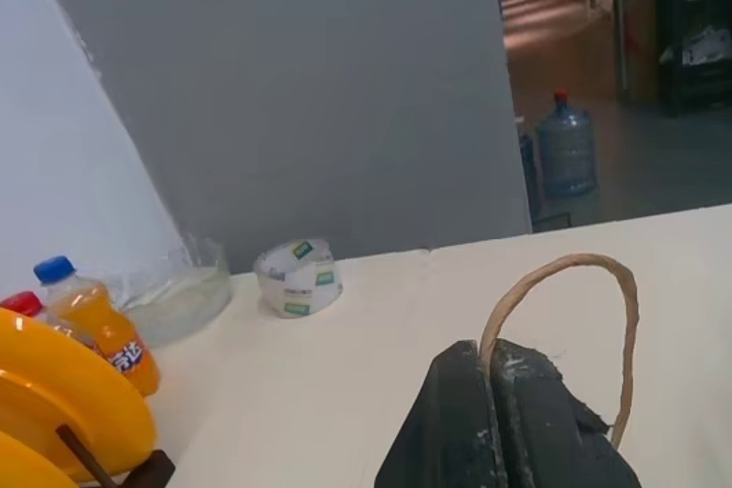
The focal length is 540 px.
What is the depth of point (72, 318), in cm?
47.4
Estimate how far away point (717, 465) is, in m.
0.336
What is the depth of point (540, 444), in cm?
6.5
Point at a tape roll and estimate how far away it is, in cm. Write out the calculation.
Position in the image: (297, 276)
Opposite edges: (261, 291), (334, 266)
Size in pixels = sqrt((334 - 261)^2 + (291 - 266)^2) = 77 px
Real size: about 8.6 cm
Depth = focal length * real size / size in pixels = 540 * 8.6 / 77 = 60.3 cm
